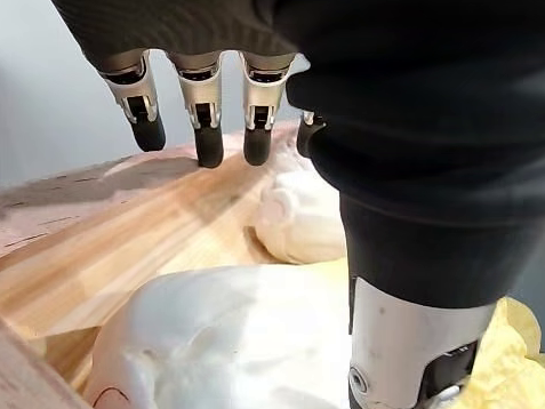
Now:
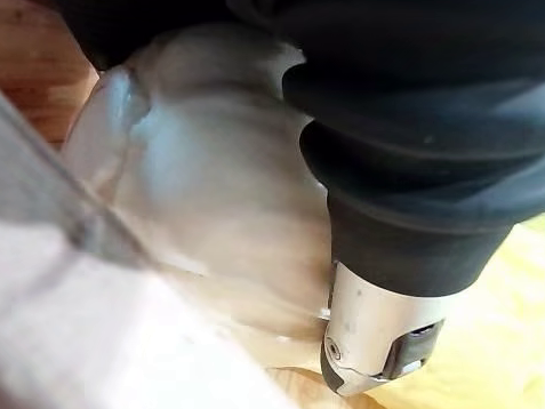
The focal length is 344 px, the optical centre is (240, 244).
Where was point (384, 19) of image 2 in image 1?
on the gripper
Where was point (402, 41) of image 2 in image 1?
on the gripper
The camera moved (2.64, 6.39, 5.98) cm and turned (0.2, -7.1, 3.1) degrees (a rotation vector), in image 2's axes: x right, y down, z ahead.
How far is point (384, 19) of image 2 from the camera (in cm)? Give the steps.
Same point in image 1: it moves with the camera, so can't triangulate
Depth ≈ 5.6 cm
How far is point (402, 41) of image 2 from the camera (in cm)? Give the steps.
Same point in image 1: it moves with the camera, so can't triangulate
Depth ≈ 5.7 cm
